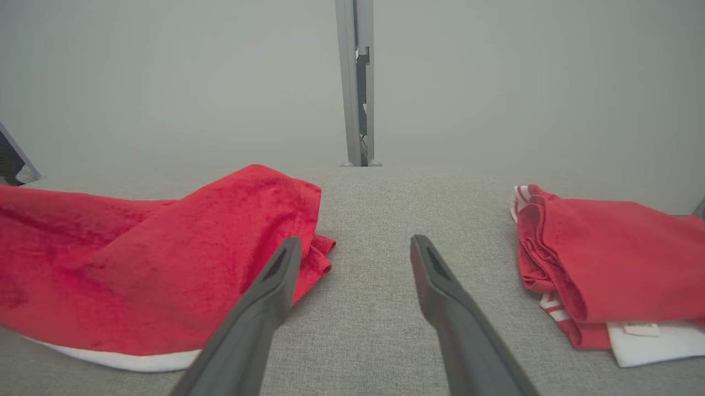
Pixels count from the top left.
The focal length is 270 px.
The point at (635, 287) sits 178 millimetres from the camera.
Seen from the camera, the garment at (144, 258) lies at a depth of 181 millimetres.
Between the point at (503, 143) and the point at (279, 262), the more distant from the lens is the point at (503, 143).
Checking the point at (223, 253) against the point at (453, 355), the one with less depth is the point at (453, 355).
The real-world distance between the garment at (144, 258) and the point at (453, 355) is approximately 201 millimetres.
